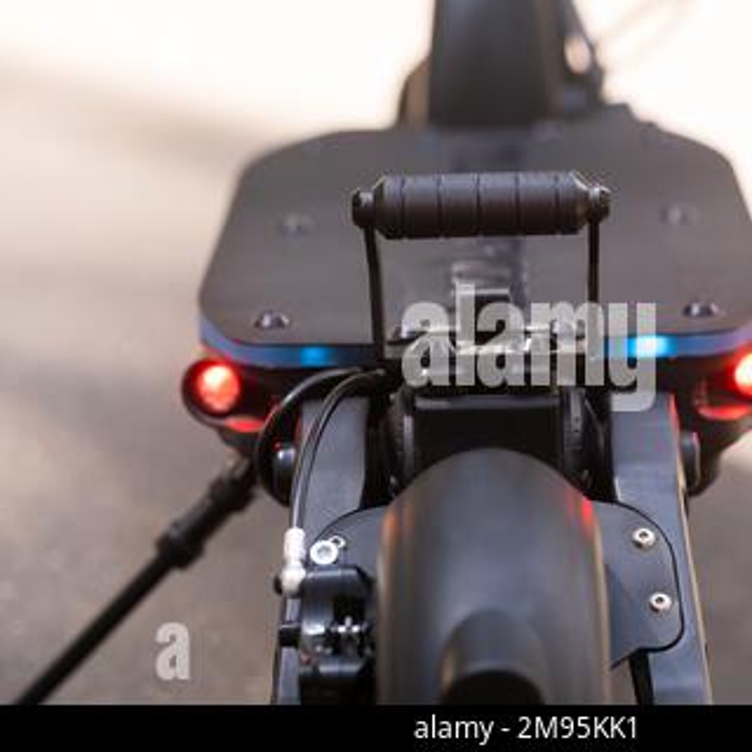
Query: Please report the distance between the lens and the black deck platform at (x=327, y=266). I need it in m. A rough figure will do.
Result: about 1.05 m
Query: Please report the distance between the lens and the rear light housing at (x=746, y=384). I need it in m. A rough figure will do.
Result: about 1.01 m
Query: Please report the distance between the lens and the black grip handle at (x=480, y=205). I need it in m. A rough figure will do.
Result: about 0.89 m
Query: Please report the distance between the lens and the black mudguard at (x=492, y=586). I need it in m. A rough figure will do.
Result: about 0.77 m
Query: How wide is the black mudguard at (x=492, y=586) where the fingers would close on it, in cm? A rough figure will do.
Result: about 9 cm
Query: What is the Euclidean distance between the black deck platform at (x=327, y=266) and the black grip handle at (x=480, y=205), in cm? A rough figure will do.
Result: about 18 cm
